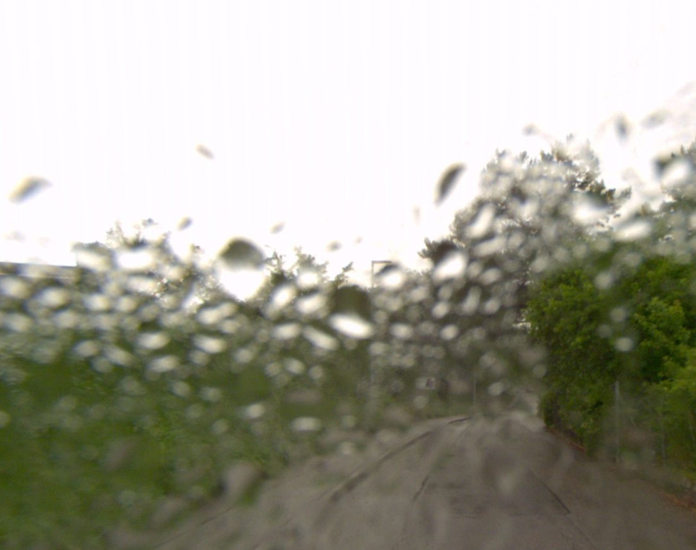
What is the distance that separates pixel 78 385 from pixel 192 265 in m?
13.5

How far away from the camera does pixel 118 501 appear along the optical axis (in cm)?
679

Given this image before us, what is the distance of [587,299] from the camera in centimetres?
1086

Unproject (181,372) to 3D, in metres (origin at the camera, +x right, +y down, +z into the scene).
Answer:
(-3.32, 2.05, 12.68)

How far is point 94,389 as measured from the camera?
9.71m

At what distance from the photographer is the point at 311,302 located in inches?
1134

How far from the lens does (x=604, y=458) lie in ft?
36.0

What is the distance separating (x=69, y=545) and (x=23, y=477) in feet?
4.15

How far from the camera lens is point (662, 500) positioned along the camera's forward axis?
7264mm

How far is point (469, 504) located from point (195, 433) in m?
4.77

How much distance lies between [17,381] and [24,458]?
8.30 ft

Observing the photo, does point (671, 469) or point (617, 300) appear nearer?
point (671, 469)

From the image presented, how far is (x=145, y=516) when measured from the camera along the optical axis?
617cm

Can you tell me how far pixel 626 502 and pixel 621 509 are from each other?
48cm

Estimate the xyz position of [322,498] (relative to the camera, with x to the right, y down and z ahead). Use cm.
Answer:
(-37, 323, 827)

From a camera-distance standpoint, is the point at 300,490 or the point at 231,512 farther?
the point at 300,490

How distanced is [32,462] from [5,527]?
1.18 meters

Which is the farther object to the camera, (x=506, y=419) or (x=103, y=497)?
(x=506, y=419)

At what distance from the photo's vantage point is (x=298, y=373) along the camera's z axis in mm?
20166

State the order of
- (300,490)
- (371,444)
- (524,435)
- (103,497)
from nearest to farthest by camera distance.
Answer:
(103,497) → (300,490) → (371,444) → (524,435)

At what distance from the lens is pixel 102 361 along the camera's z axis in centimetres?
1043

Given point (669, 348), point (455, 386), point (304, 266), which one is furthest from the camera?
point (455, 386)

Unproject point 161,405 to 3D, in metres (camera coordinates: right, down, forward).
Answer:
(-3.08, 2.24, 10.36)
